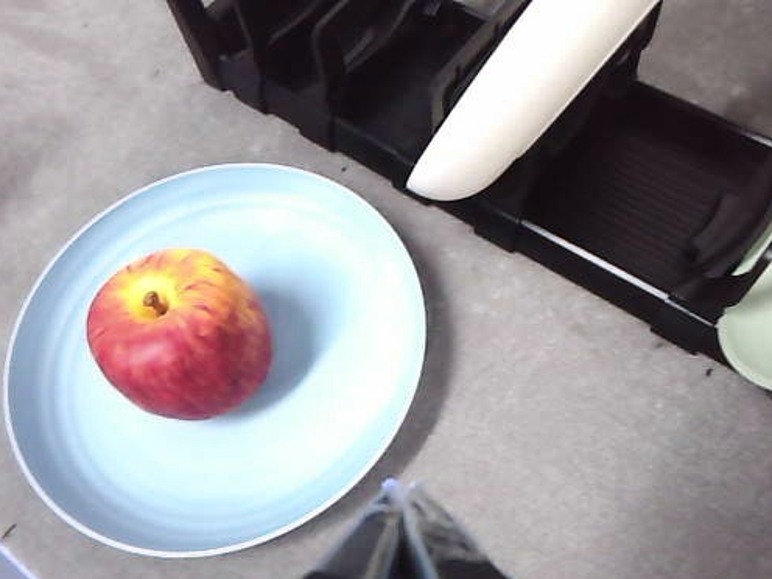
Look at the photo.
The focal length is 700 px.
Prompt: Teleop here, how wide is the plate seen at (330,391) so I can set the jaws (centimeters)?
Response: That'd be about 19.7 cm.

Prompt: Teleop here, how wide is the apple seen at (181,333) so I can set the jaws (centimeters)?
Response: That'd be about 7.6 cm.

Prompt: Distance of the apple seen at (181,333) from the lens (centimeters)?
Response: 27.7 cm from the camera.

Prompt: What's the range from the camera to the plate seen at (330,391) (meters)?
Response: The plate seen at (330,391) sits about 0.332 m away.

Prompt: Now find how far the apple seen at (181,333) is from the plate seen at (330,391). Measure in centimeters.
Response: Just about 8.1 cm.

